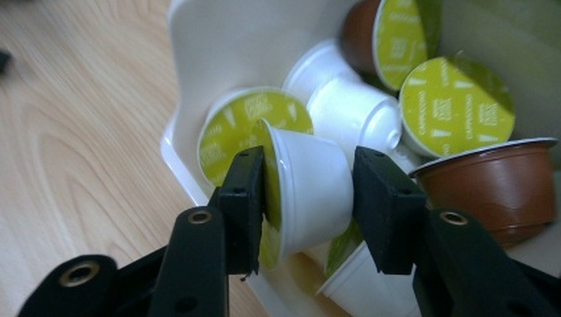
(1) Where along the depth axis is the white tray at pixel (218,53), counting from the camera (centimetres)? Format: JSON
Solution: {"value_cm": 11.9}
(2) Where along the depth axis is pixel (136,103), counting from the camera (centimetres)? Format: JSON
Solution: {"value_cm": 20.3}
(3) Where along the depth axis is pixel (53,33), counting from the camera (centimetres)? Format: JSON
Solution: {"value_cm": 22.7}
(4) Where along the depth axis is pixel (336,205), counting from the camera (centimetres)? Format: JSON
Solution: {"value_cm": 9.3}
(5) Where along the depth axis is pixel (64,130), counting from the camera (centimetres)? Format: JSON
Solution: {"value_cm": 18.6}
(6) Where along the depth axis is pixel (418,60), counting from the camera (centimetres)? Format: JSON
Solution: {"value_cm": 14.6}
